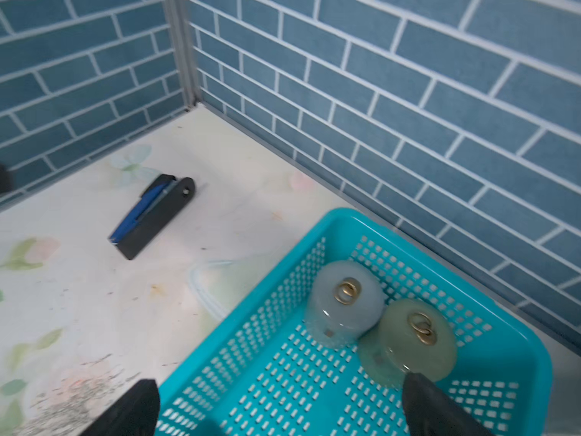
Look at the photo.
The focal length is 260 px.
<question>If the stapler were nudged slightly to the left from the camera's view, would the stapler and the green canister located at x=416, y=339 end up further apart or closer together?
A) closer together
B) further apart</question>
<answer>B</answer>
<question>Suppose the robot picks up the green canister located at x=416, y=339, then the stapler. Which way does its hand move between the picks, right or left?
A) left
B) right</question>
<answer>A</answer>
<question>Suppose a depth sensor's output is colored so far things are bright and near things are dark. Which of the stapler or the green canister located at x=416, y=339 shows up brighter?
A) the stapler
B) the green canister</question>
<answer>A</answer>
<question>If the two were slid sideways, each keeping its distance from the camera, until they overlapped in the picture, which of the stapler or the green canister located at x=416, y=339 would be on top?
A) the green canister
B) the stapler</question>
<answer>A</answer>
